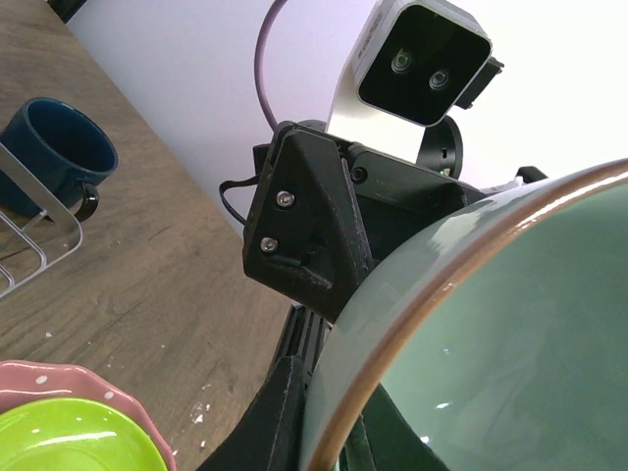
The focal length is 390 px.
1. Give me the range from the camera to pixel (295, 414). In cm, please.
6.9 cm
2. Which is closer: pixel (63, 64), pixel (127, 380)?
Pixel (127, 380)
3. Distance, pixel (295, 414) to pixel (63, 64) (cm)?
70.6 cm
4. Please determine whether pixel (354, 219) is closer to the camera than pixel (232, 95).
Yes
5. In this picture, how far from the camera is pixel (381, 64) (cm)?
14.8 cm
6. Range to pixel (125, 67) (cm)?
72.6 cm
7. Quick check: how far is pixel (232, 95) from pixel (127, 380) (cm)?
54.5 cm
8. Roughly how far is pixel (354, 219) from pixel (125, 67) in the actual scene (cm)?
78.1 cm
